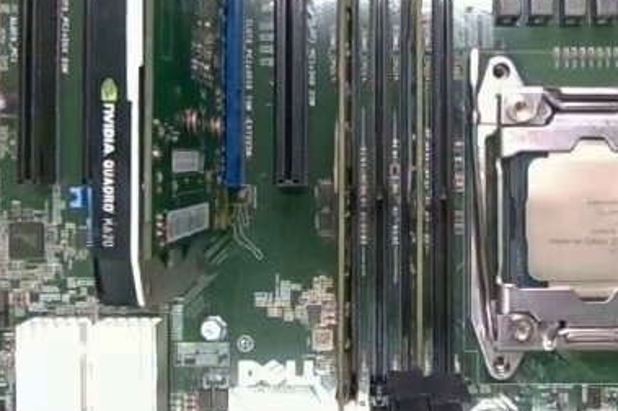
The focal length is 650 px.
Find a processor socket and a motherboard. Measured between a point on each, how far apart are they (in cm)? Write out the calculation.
Processor socket: at (595, 219), depth ≈ 20.1 cm
Motherboard: at (273, 292), depth ≈ 20.8 cm
Offset in the image plane ≈ 10.5 cm
Depth offset = 20.8 - 20.1 = 0.7 cm
Distance = sqrt(offset in the image plane^2 + depth offset^2) = sqrt(10.5^2 + 0.7^2) = 10.5 cm
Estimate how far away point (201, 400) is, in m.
0.208
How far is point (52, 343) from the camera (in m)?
0.198
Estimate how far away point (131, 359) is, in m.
0.199
